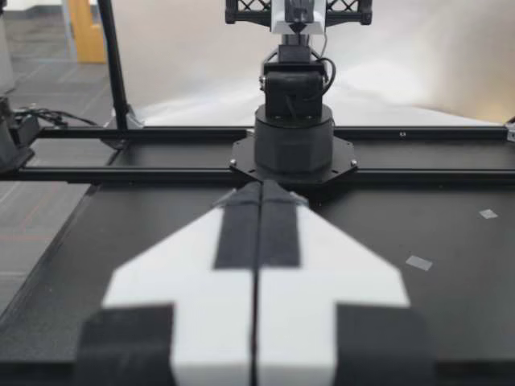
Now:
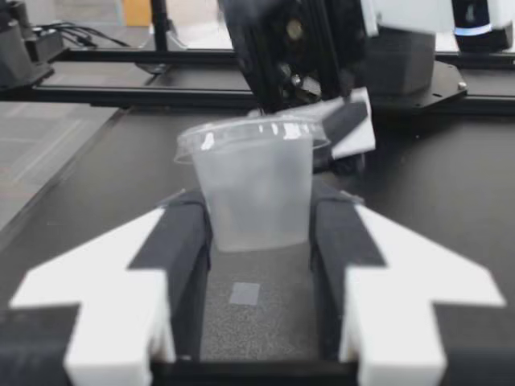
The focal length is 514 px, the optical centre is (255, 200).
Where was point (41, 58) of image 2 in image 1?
[22, 141]
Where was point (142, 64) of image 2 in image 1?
[106, 140]
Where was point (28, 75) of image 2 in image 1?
[14, 159]
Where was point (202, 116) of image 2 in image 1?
[159, 190]
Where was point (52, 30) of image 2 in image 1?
[29, 116]
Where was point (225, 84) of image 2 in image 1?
[176, 159]
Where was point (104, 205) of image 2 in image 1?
[90, 273]
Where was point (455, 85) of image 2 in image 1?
[349, 162]
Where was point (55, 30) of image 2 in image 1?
[31, 115]
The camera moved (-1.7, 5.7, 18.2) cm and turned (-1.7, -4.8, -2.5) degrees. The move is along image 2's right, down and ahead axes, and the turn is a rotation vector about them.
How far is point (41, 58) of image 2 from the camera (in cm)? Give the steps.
Match in image 1: (22, 141)
Lens distortion: small
Corrected for the turn = (22, 141) rotated by (1.7, 4.8, 2.5) degrees = (74, 119)
Disparity in y = 119 - 58 = 61 px
Pixels from centre = 119 - 200 = -81 px
Depth = (focal length * move down - pixels from centre * move ahead) / disparity = (514 * 5.7 - (-81) * 18.2) / 61 = (2929.8 - (-1474.2)) / 61 = 4404 / 61 = 72.2 cm
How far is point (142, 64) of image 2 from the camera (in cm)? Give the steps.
Match in image 1: (106, 140)
Lens distortion: small
Corrected for the turn = (106, 140) rotated by (1.7, 4.8, 2.5) degrees = (154, 120)
Disparity in y = 120 - 64 = 56 px
Pixels from centre = 120 - 200 = -80 px
Depth = (focal length * move down - pixels from centre * move ahead) / disparity = (514 * 5.7 - (-80) * 18.2) / 56 = (2929.8 - (-1456)) / 56 = 4385.8 / 56 = 78.3 cm
